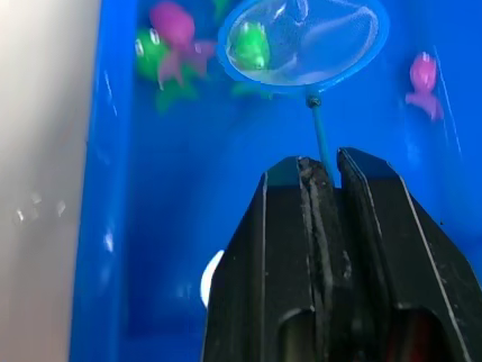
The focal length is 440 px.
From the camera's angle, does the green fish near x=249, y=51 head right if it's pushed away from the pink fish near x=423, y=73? No
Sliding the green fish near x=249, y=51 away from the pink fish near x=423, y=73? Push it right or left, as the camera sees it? Left
